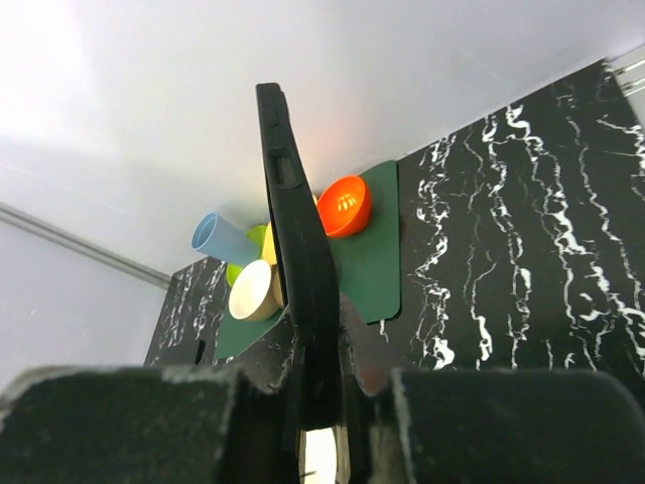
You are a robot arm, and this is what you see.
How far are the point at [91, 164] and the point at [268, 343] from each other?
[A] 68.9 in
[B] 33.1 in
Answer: B
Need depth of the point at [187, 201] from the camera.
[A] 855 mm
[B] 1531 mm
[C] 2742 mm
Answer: A
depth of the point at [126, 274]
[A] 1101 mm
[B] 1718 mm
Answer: A
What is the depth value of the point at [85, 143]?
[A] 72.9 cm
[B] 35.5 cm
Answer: A
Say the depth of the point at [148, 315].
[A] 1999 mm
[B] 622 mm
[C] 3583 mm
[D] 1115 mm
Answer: D
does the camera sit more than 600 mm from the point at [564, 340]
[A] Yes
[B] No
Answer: B
